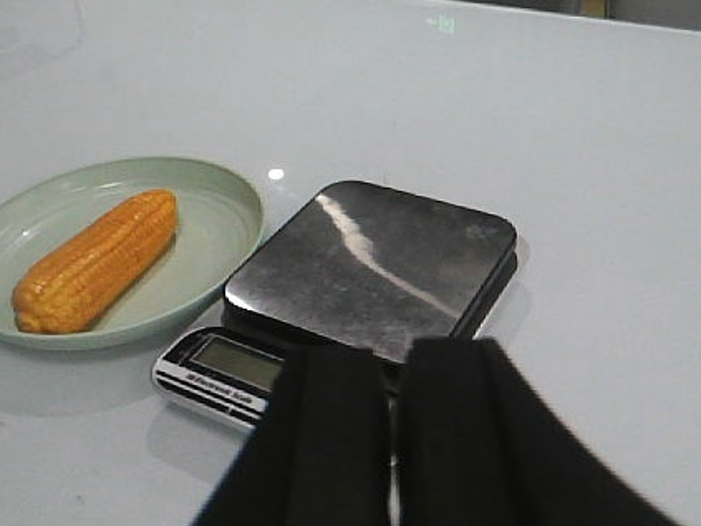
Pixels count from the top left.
Prompt: Determine whether the corn is narrower than 9.4 centimetres.
Response: Yes

Prompt: Range to the corn in centimetres? Number only.
Response: 46.4

Prompt: Longest side of the corn — how long in centimetres? Number only.
Response: 12.3

Prompt: Measure how far the scale at <375, 269> and the corn at <67, 291> are from each other. Give it in centimetres. Number only.
Response: 17.5

